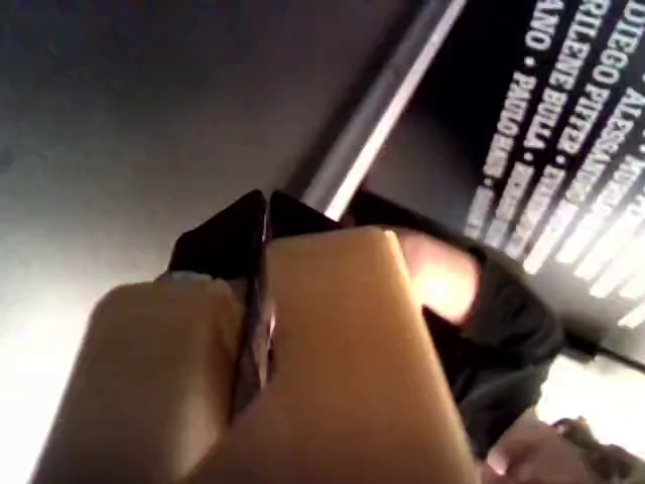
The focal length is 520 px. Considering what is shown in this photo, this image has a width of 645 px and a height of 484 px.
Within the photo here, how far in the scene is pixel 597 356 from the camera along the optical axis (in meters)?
1.23
